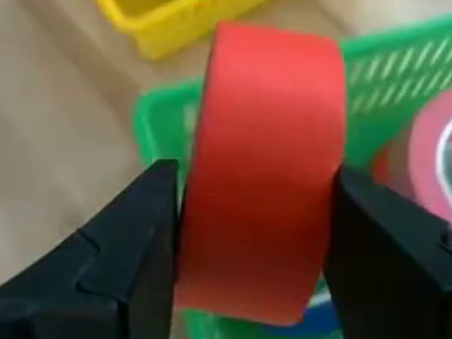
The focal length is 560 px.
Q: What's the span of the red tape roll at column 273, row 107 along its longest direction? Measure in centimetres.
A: 5.8
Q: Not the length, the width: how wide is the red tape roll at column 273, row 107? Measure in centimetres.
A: 2.4
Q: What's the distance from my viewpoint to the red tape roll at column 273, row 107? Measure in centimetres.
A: 10.1
